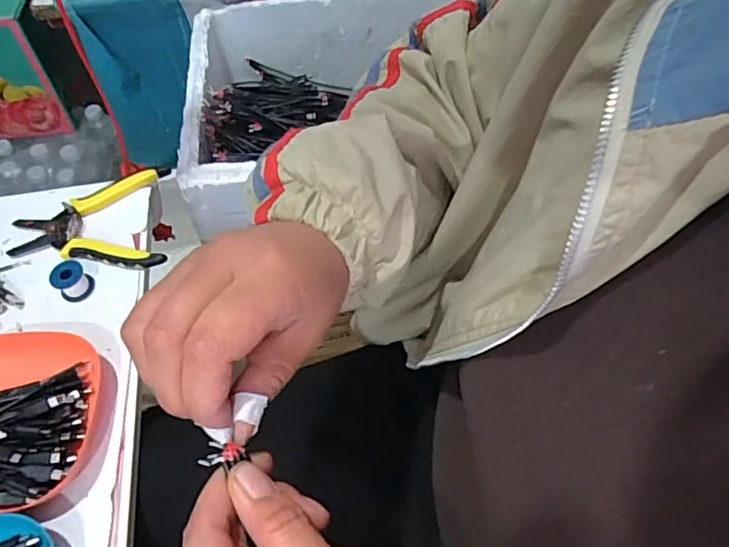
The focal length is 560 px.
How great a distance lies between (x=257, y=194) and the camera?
0.312 m

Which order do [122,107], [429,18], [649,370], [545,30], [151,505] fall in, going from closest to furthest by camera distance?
[649,370] < [545,30] < [429,18] < [151,505] < [122,107]

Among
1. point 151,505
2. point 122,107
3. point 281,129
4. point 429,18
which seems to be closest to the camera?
point 429,18

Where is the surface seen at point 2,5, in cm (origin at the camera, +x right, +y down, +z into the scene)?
(-56.9, -42.1, 83.0)

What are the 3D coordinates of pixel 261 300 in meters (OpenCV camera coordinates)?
(-0.040, 0.010, 0.214)

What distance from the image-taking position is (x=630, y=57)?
0.202 metres

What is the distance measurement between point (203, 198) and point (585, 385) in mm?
482

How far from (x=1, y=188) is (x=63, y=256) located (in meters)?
0.622

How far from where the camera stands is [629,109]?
198mm

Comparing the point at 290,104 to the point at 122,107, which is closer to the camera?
the point at 290,104

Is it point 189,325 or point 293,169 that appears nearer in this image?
point 189,325

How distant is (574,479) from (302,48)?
2.478 feet

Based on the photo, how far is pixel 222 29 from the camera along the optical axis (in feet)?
2.585

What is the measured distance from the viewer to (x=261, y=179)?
309mm

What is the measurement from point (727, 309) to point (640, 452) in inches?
2.33

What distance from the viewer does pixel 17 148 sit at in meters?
1.023

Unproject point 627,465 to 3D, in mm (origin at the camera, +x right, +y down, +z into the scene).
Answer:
(96, 71, 220)

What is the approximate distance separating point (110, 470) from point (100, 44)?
2.110 ft

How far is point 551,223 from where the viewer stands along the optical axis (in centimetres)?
25.2

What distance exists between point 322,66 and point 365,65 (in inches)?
2.68

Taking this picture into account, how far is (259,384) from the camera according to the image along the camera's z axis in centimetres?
23.2

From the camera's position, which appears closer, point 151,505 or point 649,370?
point 649,370

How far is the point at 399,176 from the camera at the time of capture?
300 mm
